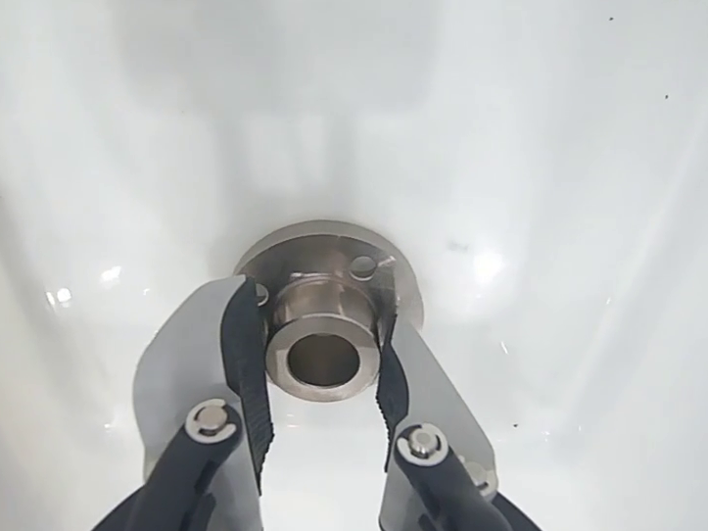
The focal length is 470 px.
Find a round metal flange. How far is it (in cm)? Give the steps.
Pixel: (331, 285)
Endpoints: (309, 223), (362, 389)
Apparent size = sqrt((362 - 309)**2 + (389 - 223)**2) = 174 px
True size ~ 4.9 cm
Depth = focal length * true size / apparent size = 470 * 4.9 / 174 = 13.2 cm
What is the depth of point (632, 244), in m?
0.126
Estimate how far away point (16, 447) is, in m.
0.169
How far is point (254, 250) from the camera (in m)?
0.124
